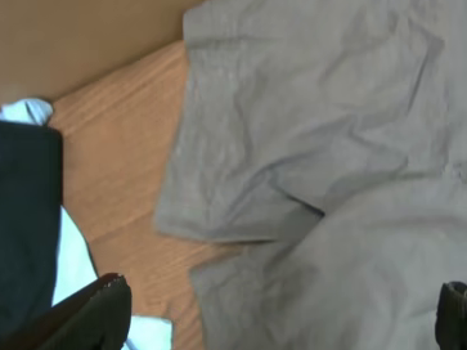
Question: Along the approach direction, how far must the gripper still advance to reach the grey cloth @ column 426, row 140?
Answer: 31.5 centimetres

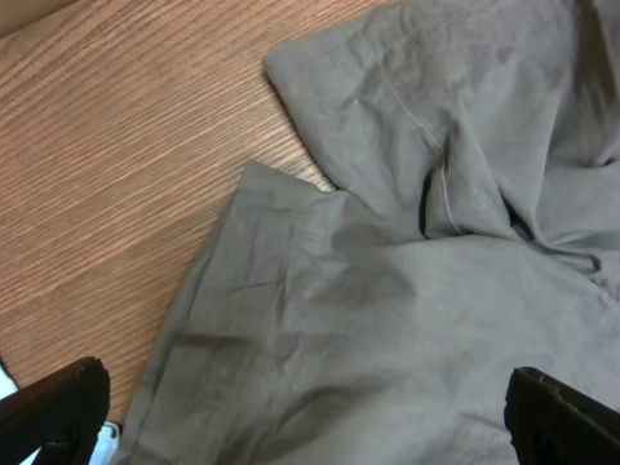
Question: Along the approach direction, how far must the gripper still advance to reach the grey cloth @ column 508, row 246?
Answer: 18.1 centimetres

